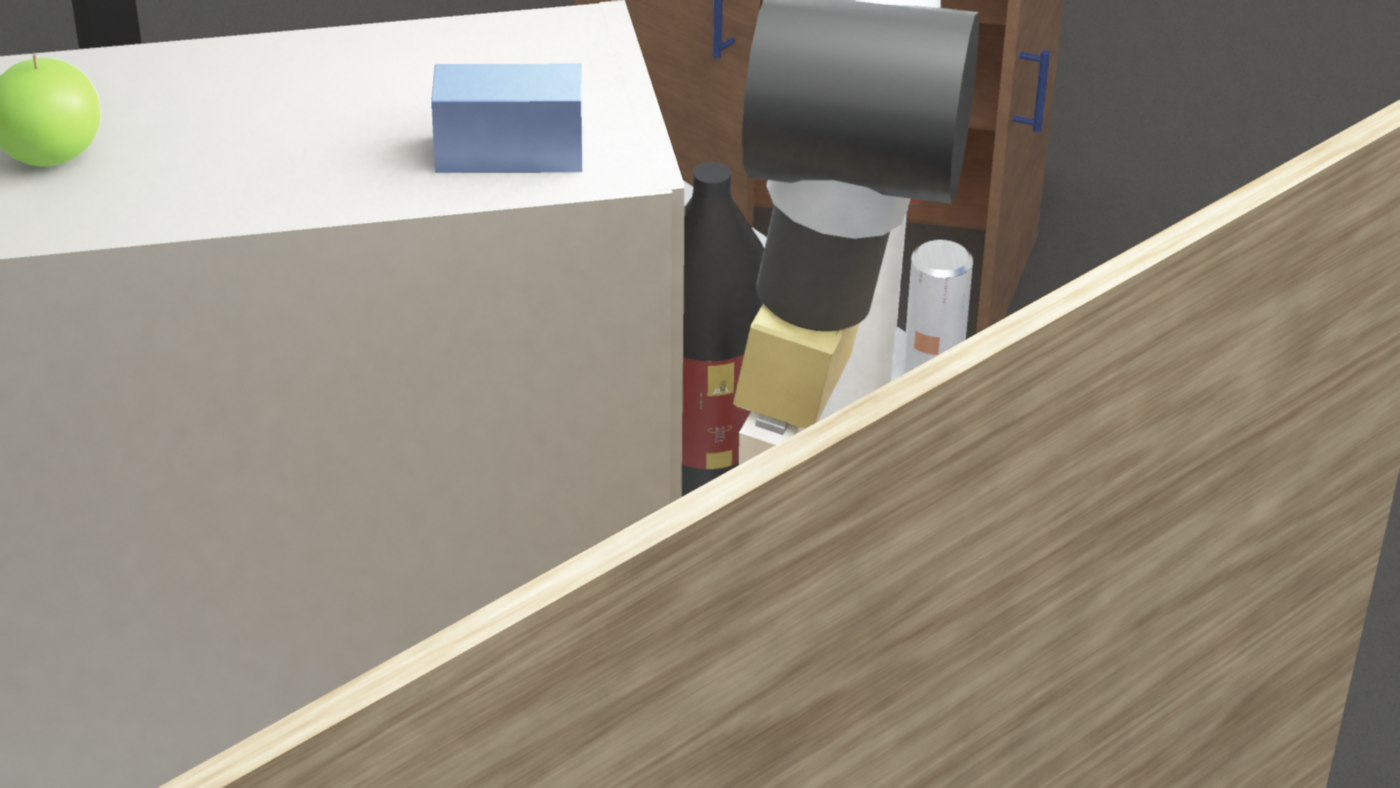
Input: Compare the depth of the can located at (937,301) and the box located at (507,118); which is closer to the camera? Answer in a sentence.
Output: Pretty sure it's the box.
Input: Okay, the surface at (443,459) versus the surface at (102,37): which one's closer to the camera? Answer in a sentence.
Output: That would be the surface at (443,459).
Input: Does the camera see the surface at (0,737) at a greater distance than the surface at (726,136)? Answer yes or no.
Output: No.
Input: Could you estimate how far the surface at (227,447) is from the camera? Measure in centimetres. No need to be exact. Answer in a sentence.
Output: It's about 180 cm away.
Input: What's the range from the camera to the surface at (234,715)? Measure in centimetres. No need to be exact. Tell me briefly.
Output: 195 cm from the camera.
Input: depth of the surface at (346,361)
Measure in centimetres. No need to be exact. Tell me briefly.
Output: Approximately 177 cm.
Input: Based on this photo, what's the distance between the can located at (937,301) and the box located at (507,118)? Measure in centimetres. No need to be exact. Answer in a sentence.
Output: My estimate is 72 cm.
